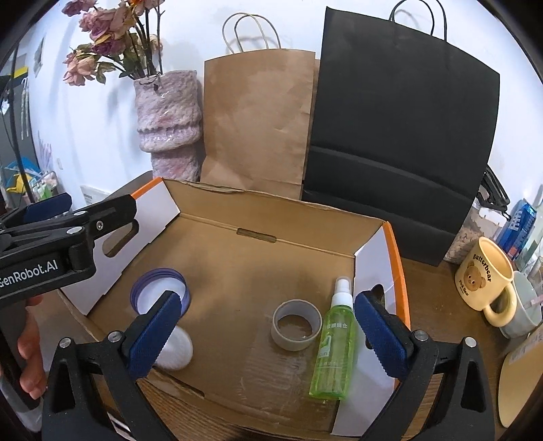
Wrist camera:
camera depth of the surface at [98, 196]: 73.6 cm
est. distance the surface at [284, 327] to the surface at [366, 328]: 11.7 cm
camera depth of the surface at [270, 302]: 21.1 cm
